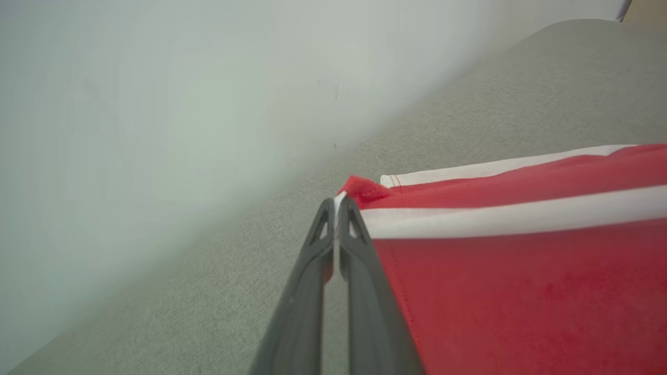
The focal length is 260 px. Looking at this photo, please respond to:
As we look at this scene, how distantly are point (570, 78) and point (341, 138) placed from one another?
0.334 metres

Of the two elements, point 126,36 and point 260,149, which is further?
point 260,149

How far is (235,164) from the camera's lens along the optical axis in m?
0.391

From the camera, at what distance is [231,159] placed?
384mm

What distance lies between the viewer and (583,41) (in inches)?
14.22

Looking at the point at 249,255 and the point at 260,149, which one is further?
the point at 260,149

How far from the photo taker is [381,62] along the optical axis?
43.6cm

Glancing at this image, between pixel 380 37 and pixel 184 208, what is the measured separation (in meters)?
0.413

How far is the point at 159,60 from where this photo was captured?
0.907 ft

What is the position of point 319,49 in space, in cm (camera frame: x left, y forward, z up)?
(2.1, 36.6, 21.8)

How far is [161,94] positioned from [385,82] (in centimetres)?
35.7

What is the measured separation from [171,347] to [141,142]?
247mm

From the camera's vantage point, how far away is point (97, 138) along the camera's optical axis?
281 millimetres

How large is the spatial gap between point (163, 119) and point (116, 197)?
124 millimetres

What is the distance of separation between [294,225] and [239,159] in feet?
0.654

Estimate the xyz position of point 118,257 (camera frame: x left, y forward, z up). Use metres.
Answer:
(0.322, 0.366, -0.088)

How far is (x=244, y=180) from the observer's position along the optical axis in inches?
16.34

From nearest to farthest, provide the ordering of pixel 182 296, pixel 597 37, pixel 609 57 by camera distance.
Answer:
pixel 182 296 < pixel 609 57 < pixel 597 37

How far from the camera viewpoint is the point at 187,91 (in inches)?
12.09

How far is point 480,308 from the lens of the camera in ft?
0.554

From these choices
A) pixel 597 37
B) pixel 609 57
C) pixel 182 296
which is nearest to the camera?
pixel 182 296

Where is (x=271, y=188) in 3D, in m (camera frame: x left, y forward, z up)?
(0.111, 0.450, 0.018)

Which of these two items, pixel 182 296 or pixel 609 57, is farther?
pixel 609 57
